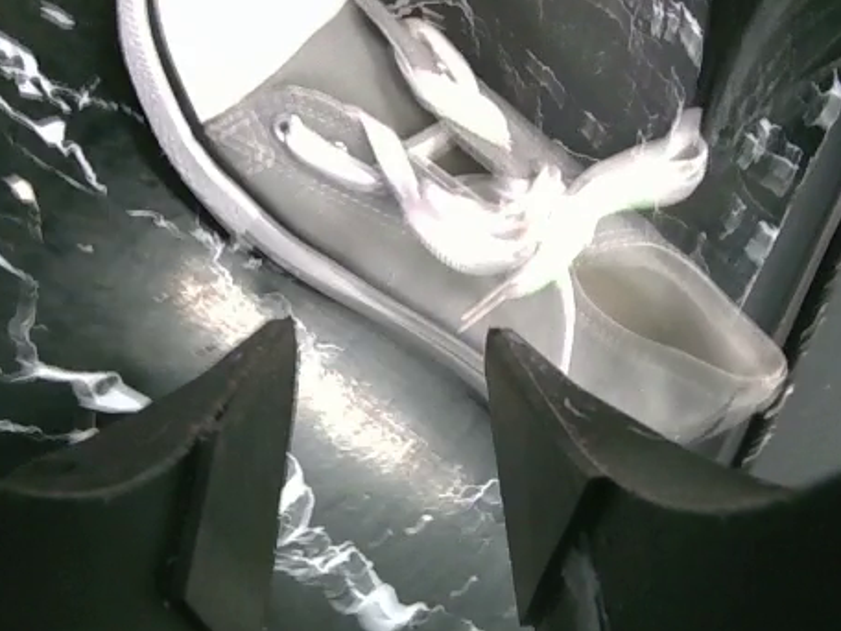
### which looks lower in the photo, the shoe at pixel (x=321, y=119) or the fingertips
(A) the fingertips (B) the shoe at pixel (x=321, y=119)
A

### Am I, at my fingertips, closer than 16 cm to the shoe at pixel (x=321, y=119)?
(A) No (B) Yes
B

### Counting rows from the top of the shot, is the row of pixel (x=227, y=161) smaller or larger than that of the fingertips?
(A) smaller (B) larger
A

